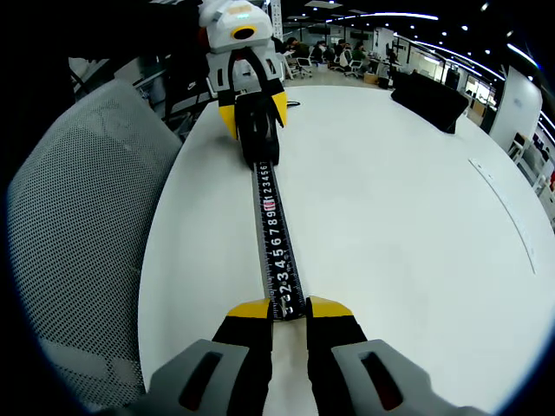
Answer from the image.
In reality, the tape measure is 1.0 inches wide.
